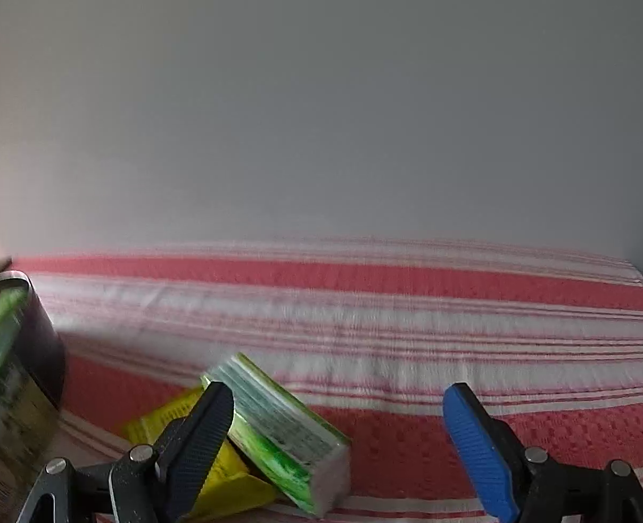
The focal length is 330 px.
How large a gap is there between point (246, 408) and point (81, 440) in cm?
13.1

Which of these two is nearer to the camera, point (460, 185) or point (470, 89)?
point (470, 89)

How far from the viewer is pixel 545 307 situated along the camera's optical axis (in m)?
0.227

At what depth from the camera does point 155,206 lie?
0.364m

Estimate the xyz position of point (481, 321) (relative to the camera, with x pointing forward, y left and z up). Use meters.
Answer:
(0.219, -0.118, -0.042)

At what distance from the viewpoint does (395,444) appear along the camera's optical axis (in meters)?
0.143

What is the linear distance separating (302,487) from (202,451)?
0.131ft

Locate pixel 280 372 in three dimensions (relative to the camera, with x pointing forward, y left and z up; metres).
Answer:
(0.192, 0.025, -0.067)

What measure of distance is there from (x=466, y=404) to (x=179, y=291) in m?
0.258

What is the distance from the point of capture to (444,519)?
0.102m

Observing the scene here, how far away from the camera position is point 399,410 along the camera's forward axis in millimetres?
161

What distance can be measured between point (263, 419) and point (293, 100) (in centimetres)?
27.6

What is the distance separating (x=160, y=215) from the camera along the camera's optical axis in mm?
369

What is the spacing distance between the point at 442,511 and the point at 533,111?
0.338 metres

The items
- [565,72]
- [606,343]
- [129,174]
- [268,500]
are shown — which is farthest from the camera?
[129,174]

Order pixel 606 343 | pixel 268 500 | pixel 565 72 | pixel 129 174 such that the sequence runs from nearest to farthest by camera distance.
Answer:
pixel 268 500 → pixel 606 343 → pixel 565 72 → pixel 129 174

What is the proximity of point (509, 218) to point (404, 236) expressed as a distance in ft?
0.393

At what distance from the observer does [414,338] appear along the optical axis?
21.0cm

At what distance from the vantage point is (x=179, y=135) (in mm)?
316

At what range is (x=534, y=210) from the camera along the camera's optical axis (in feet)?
0.986

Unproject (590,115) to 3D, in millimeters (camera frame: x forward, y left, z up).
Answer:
(234, -277, 167)

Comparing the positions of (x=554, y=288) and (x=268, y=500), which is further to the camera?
(x=554, y=288)

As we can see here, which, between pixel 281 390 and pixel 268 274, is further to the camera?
pixel 268 274
